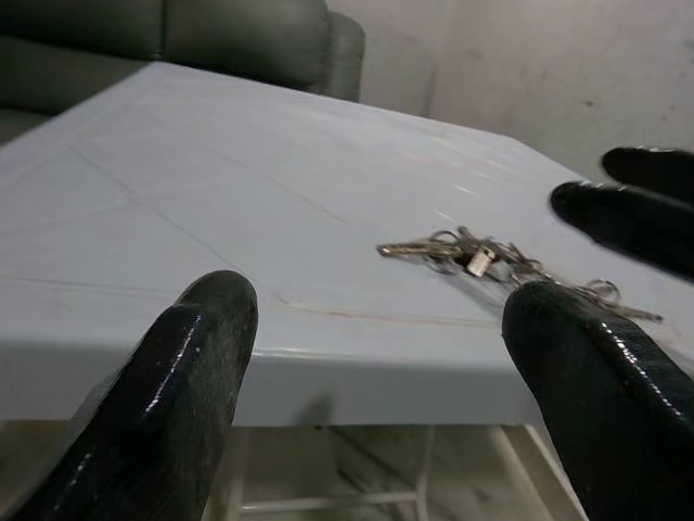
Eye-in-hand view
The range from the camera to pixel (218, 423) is 3.1 inches.
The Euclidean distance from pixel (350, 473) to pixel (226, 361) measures 39.0 inches.
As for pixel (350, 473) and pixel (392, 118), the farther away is pixel (350, 473).
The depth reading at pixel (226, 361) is 3.2 inches.
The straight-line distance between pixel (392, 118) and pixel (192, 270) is 25.8 inches.
